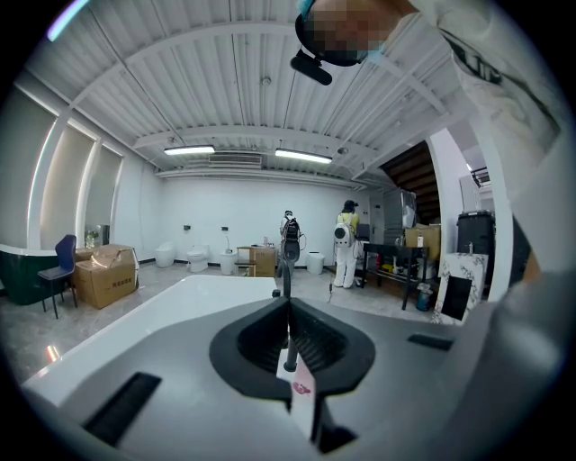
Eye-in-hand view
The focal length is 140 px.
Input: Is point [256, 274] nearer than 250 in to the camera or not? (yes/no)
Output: yes
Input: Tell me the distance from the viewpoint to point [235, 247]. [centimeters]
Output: ~368.2 cm
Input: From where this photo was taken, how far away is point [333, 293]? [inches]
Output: ~88.8 in
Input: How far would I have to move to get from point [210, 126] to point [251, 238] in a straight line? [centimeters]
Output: ~284.6 cm
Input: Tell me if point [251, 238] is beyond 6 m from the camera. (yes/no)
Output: no
